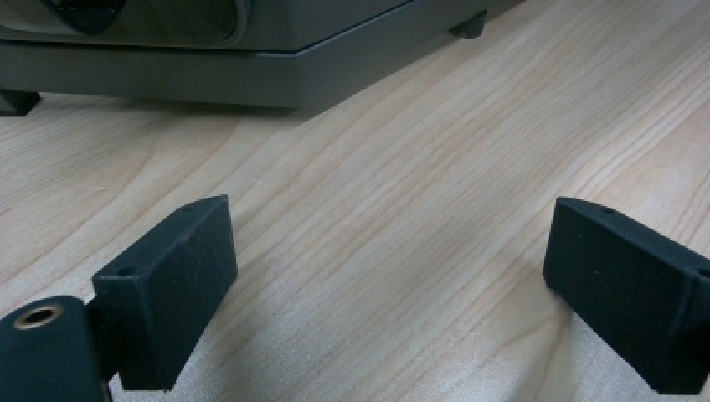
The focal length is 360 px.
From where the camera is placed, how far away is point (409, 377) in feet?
0.222

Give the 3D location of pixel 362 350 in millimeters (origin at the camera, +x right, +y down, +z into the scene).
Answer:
(1, 29, 71)

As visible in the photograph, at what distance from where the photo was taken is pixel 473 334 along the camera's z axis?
2.85 inches

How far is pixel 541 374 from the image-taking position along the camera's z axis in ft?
0.222

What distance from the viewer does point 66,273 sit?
0.086 metres

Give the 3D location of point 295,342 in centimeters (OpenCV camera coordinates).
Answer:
(-1.2, 2.8, 7.2)

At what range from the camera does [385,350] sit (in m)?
0.071

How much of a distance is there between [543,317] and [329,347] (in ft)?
0.144

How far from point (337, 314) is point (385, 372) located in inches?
0.59

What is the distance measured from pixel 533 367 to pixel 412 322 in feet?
0.078

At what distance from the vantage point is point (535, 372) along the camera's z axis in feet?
0.222

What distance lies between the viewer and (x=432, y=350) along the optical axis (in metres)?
0.070

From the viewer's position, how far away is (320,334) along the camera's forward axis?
73 mm

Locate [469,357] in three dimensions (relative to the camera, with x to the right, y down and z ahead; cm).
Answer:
(2.2, 3.0, 7.0)

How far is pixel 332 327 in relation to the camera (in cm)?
7.4
